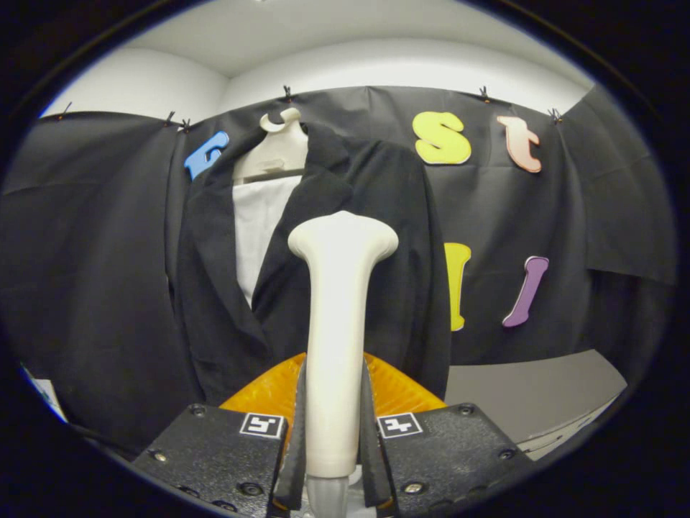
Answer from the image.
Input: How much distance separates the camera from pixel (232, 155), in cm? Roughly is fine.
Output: 30
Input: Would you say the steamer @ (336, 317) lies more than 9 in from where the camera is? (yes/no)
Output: no
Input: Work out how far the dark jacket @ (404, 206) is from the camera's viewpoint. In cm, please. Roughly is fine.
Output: 26
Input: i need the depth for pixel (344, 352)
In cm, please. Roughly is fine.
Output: 11
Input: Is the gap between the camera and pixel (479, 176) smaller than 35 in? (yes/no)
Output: yes
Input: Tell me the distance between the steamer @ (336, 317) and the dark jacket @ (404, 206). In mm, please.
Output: 189
